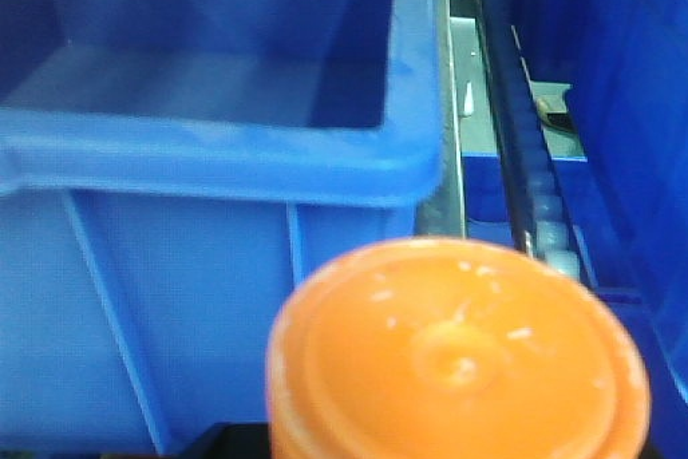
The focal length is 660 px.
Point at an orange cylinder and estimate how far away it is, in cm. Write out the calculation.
Pixel: (455, 371)
Opposite edges: (271, 431), (648, 431)
Size in the image = 648 - 271 = 377 px
Physical size ≈ 4.3 cm
Distance from the camera = focal length × physical size / size in the image = 660 × 4.3 / 377 = 7.5 cm
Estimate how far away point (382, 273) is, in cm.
8.8
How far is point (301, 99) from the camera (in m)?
0.56
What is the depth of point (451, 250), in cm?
9.1
